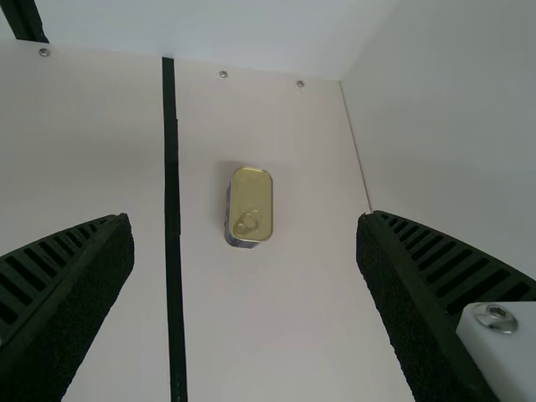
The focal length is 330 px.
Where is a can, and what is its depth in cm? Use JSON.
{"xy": [248, 213], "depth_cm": 41.7}
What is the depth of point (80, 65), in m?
0.472
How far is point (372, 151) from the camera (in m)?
0.540
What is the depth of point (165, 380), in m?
0.361
